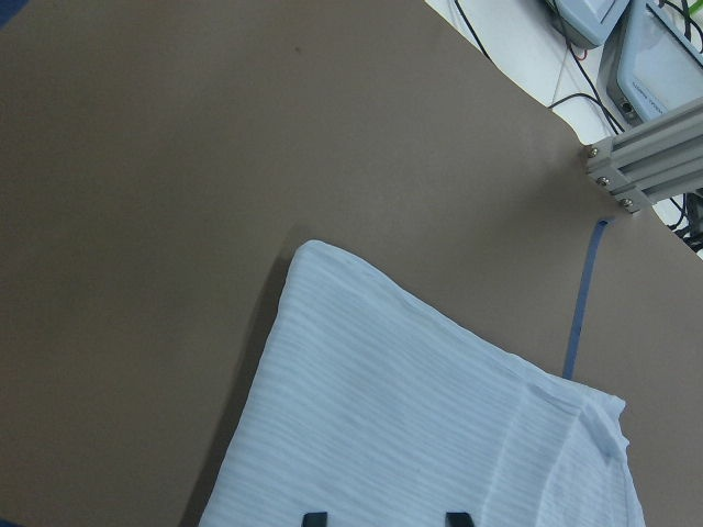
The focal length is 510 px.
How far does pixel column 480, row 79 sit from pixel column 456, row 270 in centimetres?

16.2

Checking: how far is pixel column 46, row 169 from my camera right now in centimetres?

22.9

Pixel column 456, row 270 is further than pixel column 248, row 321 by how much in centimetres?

7.7

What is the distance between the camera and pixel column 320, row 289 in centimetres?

28.3

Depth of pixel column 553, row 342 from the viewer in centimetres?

37.0

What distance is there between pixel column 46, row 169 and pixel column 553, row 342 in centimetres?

33.1

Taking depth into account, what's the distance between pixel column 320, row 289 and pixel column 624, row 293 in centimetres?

28.5

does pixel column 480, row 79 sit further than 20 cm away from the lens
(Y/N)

Y

